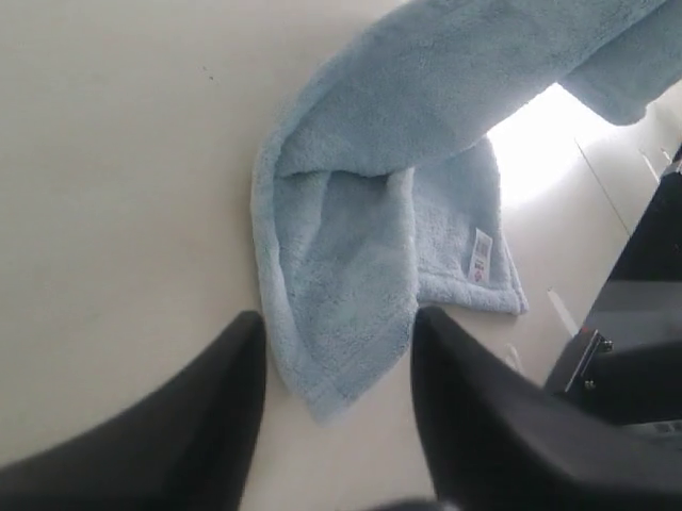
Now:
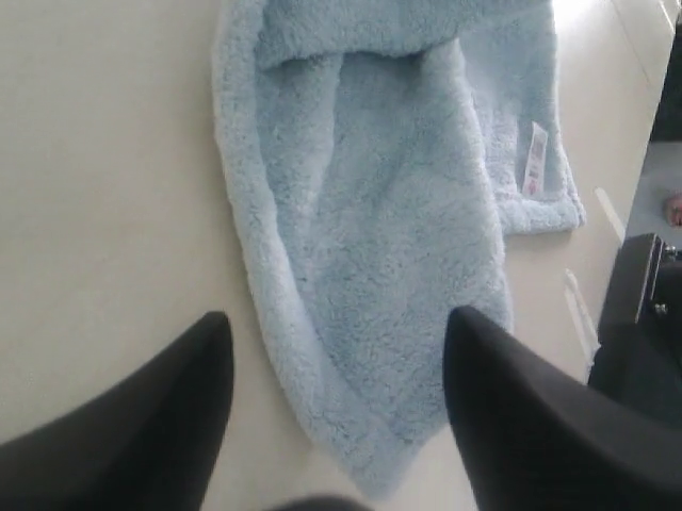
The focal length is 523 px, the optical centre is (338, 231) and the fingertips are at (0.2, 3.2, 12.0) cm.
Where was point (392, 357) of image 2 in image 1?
[340, 343]
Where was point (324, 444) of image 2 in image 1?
[292, 384]
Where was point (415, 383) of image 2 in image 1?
[353, 361]
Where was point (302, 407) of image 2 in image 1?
[282, 362]
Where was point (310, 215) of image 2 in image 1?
[300, 258]
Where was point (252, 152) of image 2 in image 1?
[268, 217]
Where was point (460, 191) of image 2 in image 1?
[395, 253]
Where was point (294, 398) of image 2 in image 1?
[278, 356]
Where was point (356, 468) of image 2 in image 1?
[310, 401]
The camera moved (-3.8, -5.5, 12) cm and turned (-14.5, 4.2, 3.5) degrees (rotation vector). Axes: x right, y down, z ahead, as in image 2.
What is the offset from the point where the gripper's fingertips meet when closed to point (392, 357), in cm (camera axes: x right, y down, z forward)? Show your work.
Same point in image 1: (340, 343)
Lens distortion: small
Without the rotation = (340, 343) rotated by (14.5, -4.2, -3.5) degrees = (304, 210)
Parallax in y = 210 - 357 = -147 px
Pixels from centre = 210 - 231 = -21 px
Depth = (focal length * move down - pixels from centre * move ahead) / parallax = (523 * (-5.5) - (-21) * 12) / (-147) = (-2876.5 - (-252)) / (-147) = -2624.5 / (-147) = 17.9 cm
Right of the camera = (x - centre x) * depth / focal length = (392 - 338) * 17.9 / 523 = 1.8 cm
Down from the camera = (y - centre y) * depth / focal length = (357 - 231) * 17.9 / 523 = 4.3 cm
From the fingertips = (right, down, depth) - fingertips = (1.8, 4.3, 17.9) - (0.2, 3.2, 12.0) = (1.6, 1.1, 5.9) cm
Between the fingers? no
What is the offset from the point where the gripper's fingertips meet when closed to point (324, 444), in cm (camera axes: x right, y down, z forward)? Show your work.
Same point in image 1: (292, 384)
Lens distortion: small
Without the rotation = (292, 384) rotated by (14.5, -4.2, -3.5) degrees = (261, 252)
Parallax in y = 252 - 444 = -192 px
Pixels from centre = 252 - 231 = 21 px
Depth = (focal length * move down - pixels from centre * move ahead) / parallax = (523 * (-5.5) - 21 * 12) / (-192) = (-2876.5 - 252) / (-192) = -3128.5 / (-192) = 16.3 cm
Right of the camera = (x - centre x) * depth / focal length = (324 - 338) * 16.3 / 523 = -0.4 cm
Down from the camera = (y - centre y) * depth / focal length = (444 - 231) * 16.3 / 523 = 6.6 cm
From the fingertips = (right, down, depth) - fingertips = (-0.4, 6.6, 16.3) - (0.2, 3.2, 12.0) = (-0.6, 3.4, 4.3) cm
Between the fingers? no
